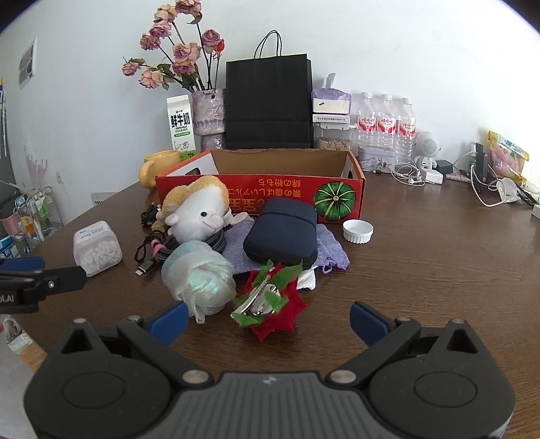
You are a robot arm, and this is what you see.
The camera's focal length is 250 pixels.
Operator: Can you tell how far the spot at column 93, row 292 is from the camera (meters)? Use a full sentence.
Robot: In this image, the depth of the spot at column 93, row 292 is roughly 0.241 meters.
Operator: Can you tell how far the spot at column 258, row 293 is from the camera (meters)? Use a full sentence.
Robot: In this image, the depth of the spot at column 258, row 293 is roughly 0.195 meters.
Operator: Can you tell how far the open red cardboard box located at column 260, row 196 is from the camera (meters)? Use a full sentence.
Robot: In this image, the depth of the open red cardboard box located at column 260, row 196 is roughly 0.360 meters.
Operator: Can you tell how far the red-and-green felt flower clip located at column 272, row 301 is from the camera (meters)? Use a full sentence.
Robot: In this image, the depth of the red-and-green felt flower clip located at column 272, row 301 is roughly 0.184 meters.
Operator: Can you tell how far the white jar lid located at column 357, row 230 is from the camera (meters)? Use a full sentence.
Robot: In this image, the depth of the white jar lid located at column 357, row 230 is roughly 0.313 meters.
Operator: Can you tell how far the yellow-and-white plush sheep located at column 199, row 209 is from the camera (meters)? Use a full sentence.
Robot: In this image, the depth of the yellow-and-white plush sheep located at column 199, row 209 is roughly 0.277 meters.
